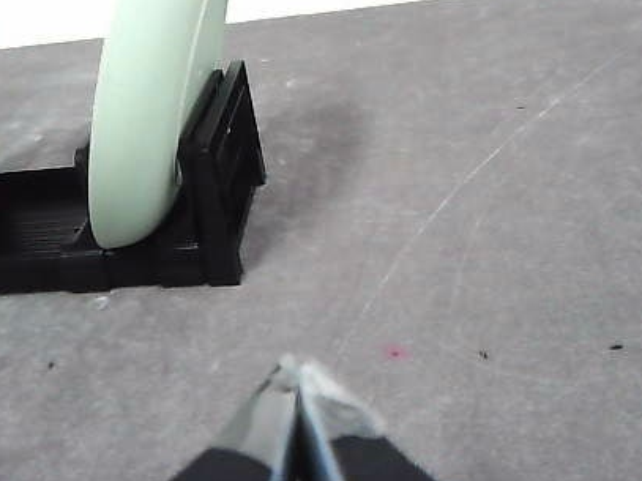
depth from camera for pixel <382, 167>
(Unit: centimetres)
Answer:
~44.7 cm
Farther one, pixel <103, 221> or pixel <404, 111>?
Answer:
pixel <404, 111>
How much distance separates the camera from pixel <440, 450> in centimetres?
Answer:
~26.2 cm
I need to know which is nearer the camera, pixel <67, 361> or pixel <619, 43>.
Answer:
pixel <67, 361>
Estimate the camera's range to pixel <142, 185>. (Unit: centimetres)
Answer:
~31.0 cm
